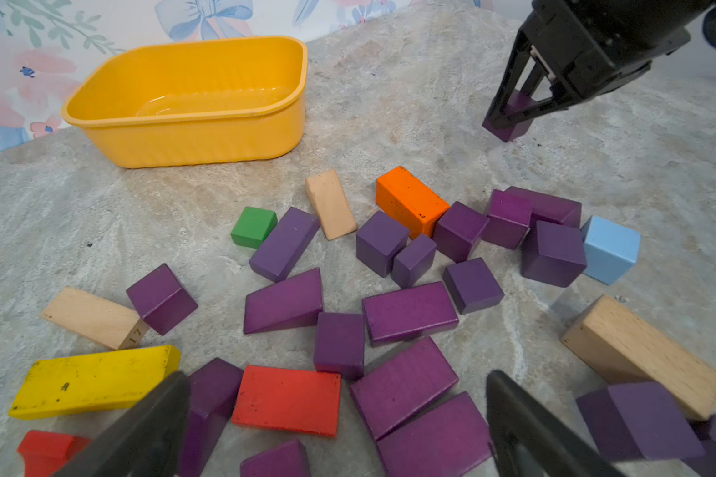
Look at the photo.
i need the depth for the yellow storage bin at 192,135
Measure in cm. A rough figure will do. around 30 centimeters
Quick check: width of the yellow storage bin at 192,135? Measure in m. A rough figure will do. around 0.23 meters
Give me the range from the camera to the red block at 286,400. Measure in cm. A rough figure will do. around 18 centimeters
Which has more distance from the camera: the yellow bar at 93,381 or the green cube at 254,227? the green cube
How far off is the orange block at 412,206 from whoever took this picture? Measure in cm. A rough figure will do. around 24 centimeters
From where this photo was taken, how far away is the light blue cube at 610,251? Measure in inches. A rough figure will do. around 8 inches
